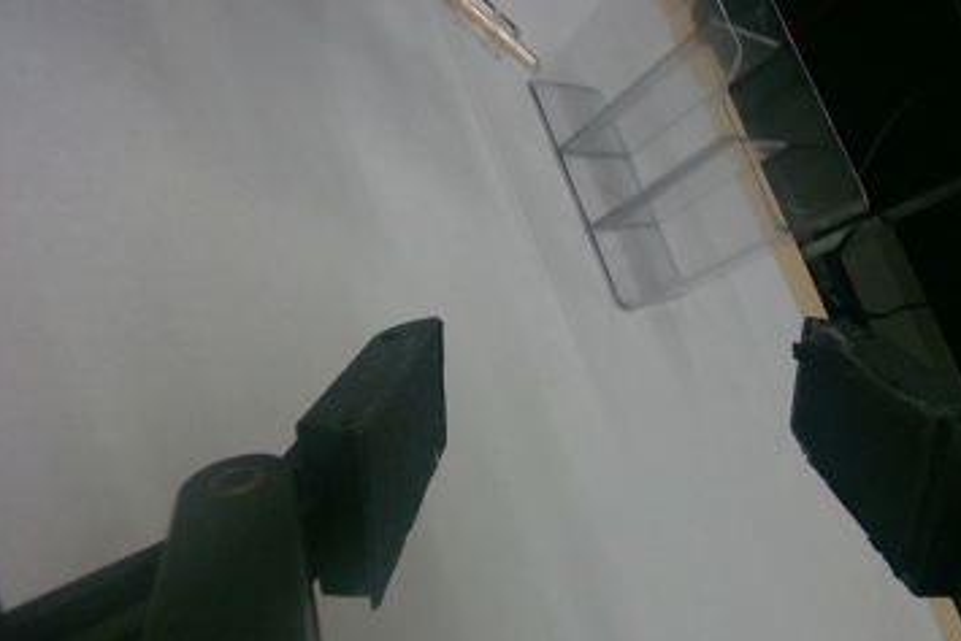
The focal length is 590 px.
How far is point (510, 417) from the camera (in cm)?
21.6
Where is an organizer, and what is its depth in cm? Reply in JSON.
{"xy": [688, 169], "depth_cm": 23.5}
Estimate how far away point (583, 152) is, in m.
0.273
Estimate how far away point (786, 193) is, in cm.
26.4
